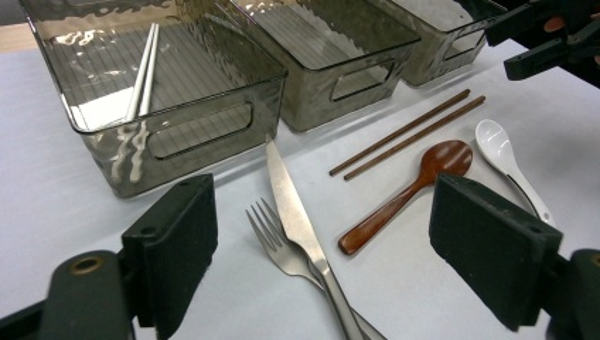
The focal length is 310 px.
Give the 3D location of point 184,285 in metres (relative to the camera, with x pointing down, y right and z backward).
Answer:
(0.028, -0.028, -0.075)

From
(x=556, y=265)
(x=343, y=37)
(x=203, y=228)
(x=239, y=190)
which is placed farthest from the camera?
(x=343, y=37)

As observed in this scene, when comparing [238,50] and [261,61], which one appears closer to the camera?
[261,61]

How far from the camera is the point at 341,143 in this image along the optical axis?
31.5cm

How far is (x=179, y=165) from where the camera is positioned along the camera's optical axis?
0.805 feet

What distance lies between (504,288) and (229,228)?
0.198 meters

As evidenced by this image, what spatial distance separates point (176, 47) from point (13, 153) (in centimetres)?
19.8

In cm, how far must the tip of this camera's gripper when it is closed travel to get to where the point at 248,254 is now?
13.7

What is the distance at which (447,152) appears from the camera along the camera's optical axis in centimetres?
30.3

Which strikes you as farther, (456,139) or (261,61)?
(456,139)

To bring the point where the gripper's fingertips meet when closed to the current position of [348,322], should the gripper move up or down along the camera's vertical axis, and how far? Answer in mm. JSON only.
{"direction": "down", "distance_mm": 93}

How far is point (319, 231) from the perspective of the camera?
25.0 centimetres

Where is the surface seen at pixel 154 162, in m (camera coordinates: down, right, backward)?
(-0.006, -0.107, -0.227)

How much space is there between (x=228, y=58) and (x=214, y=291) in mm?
236

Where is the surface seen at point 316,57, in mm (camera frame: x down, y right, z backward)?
(-147, 21, -399)

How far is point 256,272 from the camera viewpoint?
8.75 inches

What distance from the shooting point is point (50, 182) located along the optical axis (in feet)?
0.785

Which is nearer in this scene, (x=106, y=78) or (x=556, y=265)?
(x=556, y=265)

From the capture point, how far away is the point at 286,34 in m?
0.424

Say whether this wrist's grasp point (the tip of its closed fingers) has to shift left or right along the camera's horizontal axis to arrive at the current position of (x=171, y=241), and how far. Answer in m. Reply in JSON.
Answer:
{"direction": "left", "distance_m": 0.038}

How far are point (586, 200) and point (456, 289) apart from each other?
20.5 cm

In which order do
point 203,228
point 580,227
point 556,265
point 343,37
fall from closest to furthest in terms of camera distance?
point 556,265 → point 203,228 → point 580,227 → point 343,37

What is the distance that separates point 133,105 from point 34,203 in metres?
0.114

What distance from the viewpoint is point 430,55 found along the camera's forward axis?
36.0 centimetres

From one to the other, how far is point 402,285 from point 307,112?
16.9cm

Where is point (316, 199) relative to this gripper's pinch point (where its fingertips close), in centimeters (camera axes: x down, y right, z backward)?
(1.8, 0.5, -15.6)

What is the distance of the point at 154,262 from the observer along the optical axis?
6.3 cm
